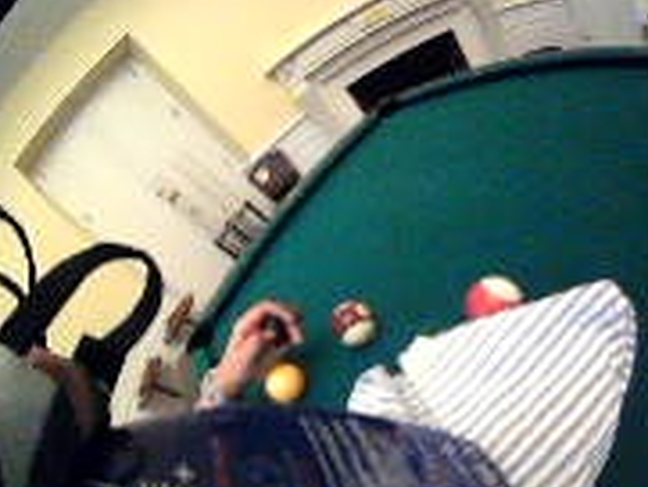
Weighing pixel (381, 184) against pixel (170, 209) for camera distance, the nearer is pixel (381, 184).
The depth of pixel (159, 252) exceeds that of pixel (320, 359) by 1.96 m.
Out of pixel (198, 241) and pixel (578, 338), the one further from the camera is pixel (198, 241).
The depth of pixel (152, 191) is 2.33 m.
